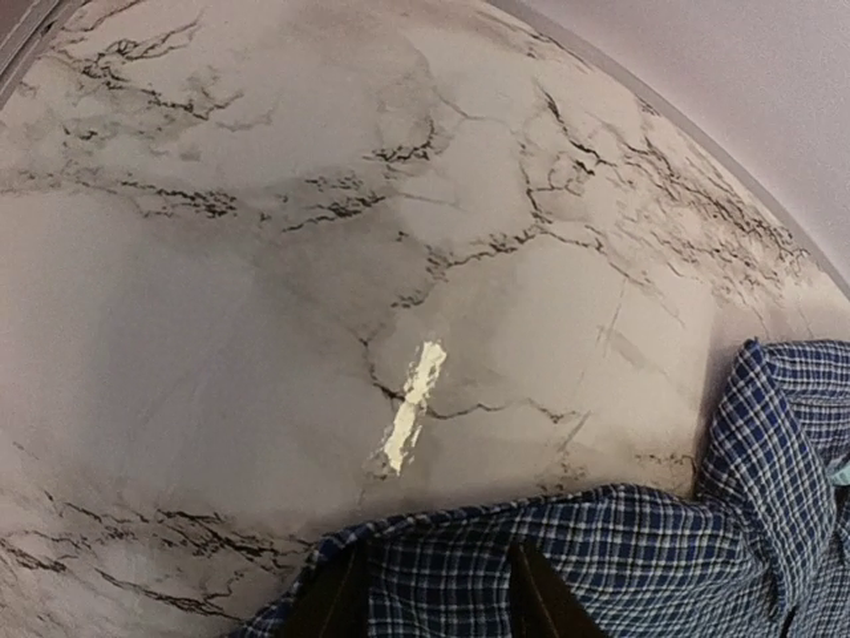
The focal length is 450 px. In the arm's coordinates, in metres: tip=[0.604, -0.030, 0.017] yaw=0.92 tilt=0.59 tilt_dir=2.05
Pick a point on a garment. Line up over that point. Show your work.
Garment: pixel (745, 558)
Going straight down, the gripper lands at: (438, 560)
Offset right in the picture ≈ 0.095 m
Offset up in the picture ≈ -0.019 m
Picture right, in the arm's axes = (cos(yaw), sin(yaw)) = (cos(0.92), sin(0.92)) = (0.606, 0.796)
Picture up, in the arm's axes = (-sin(yaw), cos(yaw)) = (-0.796, 0.606)
Move = offset right × picture right + offset up × picture up = 0.095 × (0.606, 0.796) + (-0.019) × (-0.796, 0.606) = (0.073, 0.064) m
Goal = tip + move = (0.604, -0.030) + (0.073, 0.064) = (0.677, 0.034) m
Distance to move = √(0.073² + 0.064²) = 0.097 m
Lined up before moving (within 0.02 m)? 0.097 ≥ 0.02, so no
